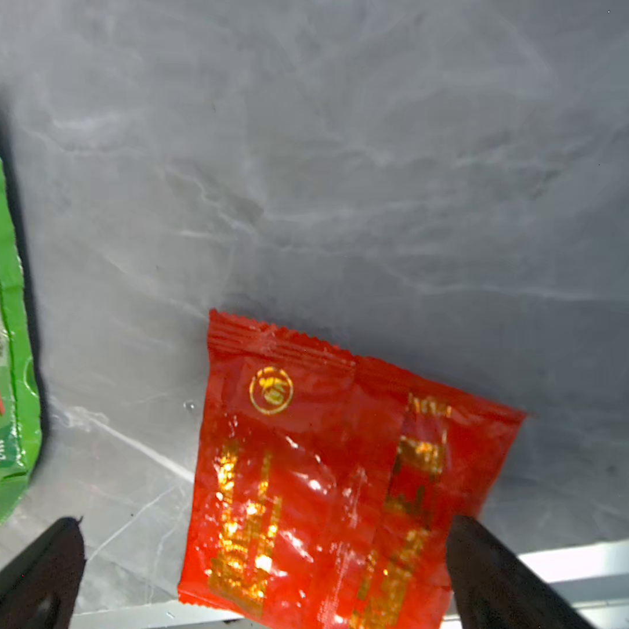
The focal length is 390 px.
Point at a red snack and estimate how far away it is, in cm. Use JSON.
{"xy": [347, 454], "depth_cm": 10.4}
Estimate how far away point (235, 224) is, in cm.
11.6
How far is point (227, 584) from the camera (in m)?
0.120
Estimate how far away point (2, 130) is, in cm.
13.5
